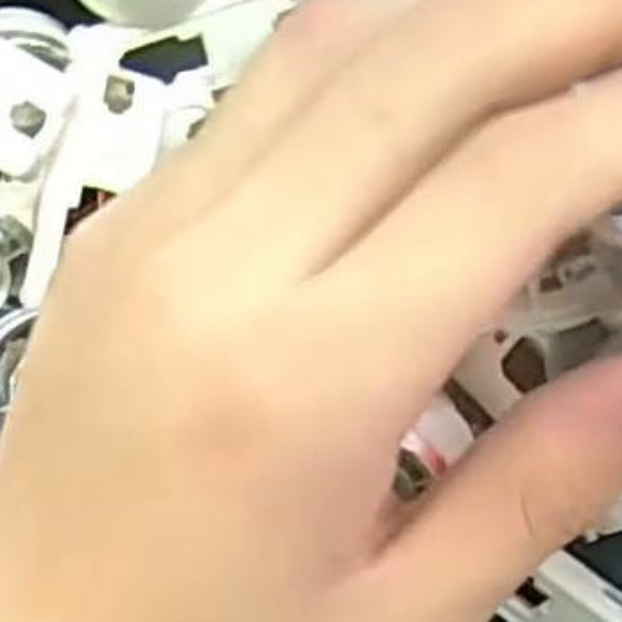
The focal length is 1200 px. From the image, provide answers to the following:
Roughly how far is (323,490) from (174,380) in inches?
1.00

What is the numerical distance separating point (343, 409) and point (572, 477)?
0.120ft

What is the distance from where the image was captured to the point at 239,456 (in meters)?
0.16

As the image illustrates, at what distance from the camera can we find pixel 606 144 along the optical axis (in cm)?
16.8

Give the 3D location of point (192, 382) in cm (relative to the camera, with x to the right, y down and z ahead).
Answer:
(-1.6, 1.0, 16.4)

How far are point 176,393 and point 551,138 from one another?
6.0 cm

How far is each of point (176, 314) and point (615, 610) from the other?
0.474 feet

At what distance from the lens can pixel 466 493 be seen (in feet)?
0.57

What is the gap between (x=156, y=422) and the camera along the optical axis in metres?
0.17

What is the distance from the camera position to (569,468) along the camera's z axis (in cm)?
17.1

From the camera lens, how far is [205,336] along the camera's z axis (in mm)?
165

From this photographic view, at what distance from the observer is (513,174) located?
16.4 centimetres

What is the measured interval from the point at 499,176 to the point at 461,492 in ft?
0.15

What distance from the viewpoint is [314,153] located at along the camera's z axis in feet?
0.56

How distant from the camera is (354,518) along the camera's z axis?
0.17 metres

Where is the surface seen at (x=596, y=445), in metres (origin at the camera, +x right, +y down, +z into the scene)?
(0.039, 0.019, 0.170)

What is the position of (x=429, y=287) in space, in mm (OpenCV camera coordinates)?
(15, -3, 162)
